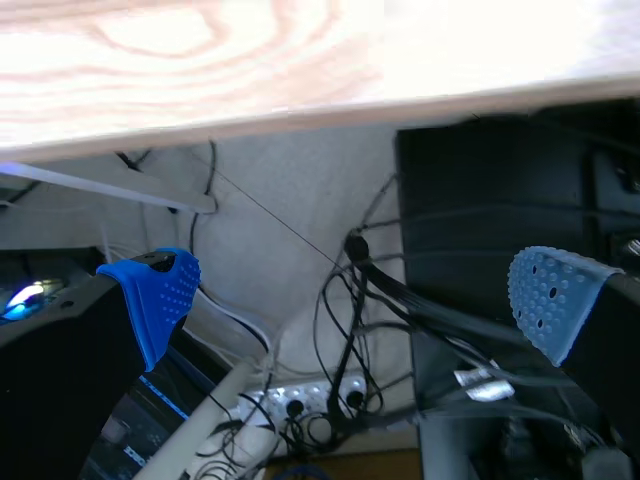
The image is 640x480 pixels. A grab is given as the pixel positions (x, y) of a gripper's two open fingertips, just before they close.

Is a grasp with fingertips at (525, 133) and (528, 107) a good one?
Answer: Yes

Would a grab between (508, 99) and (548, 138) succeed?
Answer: No

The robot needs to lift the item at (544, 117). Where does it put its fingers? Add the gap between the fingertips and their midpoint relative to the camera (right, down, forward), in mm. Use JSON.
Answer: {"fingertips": [[526, 136], [530, 103]], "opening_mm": 28, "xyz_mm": [174, -109, 330]}

